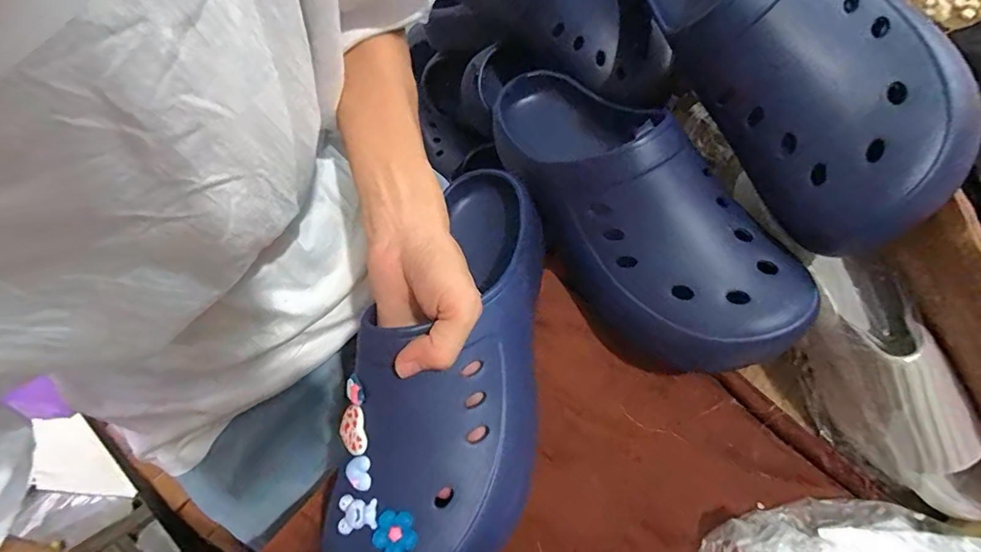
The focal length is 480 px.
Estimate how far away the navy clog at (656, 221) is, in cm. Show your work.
Opposite edges: (516, 76), (767, 360)
Real span ≈ 26.9 cm
Span in pixels = √((767 - 516)² + (360 - 76)²) = 379 px
Distance = focal length · real span / span in pixels = 480 · 26.9 / 379 = 34.1 cm
